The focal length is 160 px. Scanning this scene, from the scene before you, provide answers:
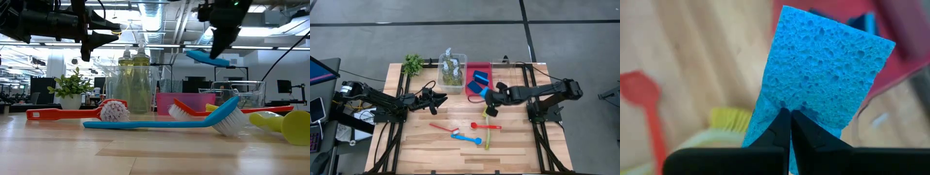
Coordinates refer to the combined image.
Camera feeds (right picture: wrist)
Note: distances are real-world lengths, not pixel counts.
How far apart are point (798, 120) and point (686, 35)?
0.250m

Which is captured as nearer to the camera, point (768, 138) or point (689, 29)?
point (768, 138)

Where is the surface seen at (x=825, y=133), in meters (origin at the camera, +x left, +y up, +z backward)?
(-0.022, -0.020, -0.069)

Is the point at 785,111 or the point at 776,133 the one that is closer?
the point at 776,133

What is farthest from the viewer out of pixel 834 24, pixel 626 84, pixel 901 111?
pixel 901 111

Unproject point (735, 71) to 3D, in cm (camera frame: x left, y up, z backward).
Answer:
(6.5, 2.6, -26.1)

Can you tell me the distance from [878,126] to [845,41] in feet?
0.899

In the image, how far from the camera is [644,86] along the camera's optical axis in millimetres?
230

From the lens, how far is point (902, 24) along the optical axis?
308mm

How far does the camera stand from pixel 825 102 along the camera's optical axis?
108 millimetres

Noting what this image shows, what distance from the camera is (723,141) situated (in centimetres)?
24.1

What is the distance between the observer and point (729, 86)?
255mm

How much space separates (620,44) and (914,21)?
1.639ft

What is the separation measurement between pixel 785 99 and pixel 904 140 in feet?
1.087

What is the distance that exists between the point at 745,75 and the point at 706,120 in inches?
3.65

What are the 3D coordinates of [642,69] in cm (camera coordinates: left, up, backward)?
(19.8, 2.6, -23.4)

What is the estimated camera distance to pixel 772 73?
0.353 feet

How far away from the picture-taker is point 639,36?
23.9 cm

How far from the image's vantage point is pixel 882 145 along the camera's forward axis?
0.295 m

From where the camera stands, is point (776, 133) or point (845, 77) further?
point (845, 77)

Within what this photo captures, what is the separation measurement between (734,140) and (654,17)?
0.755ft

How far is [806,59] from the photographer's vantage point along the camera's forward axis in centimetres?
10.3

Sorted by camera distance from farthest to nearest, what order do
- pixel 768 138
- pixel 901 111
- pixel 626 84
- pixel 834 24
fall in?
pixel 901 111 → pixel 626 84 → pixel 834 24 → pixel 768 138
